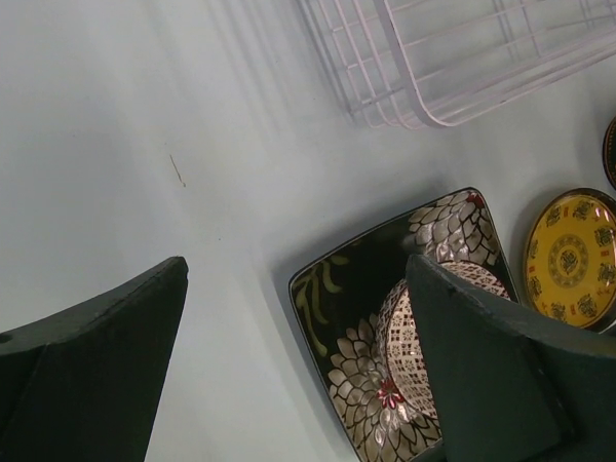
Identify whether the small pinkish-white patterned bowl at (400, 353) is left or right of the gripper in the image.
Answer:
right
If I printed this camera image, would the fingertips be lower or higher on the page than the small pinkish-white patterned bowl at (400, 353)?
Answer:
higher
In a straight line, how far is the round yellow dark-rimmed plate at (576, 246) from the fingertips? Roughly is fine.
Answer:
39 centimeters
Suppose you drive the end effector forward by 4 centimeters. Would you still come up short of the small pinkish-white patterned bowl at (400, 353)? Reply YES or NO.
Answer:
NO
